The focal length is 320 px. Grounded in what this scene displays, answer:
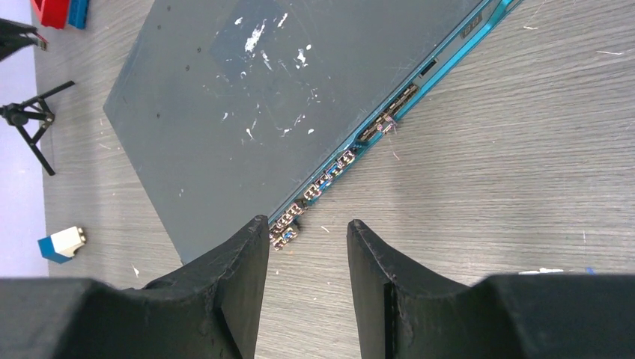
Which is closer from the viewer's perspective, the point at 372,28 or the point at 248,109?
the point at 372,28

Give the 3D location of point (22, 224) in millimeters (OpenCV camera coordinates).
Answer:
(-611, 85, 671)

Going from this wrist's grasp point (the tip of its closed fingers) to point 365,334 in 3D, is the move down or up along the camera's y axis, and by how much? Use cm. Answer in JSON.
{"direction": "down", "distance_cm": 2.8}

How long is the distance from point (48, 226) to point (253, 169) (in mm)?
594

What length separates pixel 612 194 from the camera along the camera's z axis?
198mm

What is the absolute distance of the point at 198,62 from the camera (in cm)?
32.7

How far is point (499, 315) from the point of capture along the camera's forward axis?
3.4cm

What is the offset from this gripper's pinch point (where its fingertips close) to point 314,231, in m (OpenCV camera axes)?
(0.003, 0.028, 0.163)

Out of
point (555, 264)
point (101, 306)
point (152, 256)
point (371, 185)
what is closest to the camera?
point (101, 306)

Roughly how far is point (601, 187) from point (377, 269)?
0.663 feet

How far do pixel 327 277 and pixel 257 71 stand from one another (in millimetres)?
200

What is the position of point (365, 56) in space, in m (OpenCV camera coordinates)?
(0.037, -0.092, 0.233)

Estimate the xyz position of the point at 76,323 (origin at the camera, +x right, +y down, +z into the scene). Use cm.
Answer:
(-2.4, 1.4, 3.2)

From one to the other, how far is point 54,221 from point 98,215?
0.175 meters

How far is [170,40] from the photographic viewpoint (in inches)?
13.68

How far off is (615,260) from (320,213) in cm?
21.2

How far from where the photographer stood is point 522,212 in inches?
8.78

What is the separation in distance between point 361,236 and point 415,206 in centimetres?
16.3

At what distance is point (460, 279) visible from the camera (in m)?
0.246

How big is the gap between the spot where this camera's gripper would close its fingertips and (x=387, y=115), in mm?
137

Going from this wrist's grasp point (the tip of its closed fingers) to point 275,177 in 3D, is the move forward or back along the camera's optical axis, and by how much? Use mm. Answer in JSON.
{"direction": "forward", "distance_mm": 131}

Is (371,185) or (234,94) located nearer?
(371,185)

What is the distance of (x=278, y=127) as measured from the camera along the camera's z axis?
277 mm

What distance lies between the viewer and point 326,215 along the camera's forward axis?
0.305 m

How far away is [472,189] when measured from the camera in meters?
0.239

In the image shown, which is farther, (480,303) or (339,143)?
(339,143)

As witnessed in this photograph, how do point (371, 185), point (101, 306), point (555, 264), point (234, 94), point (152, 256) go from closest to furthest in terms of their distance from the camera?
1. point (101, 306)
2. point (555, 264)
3. point (371, 185)
4. point (234, 94)
5. point (152, 256)
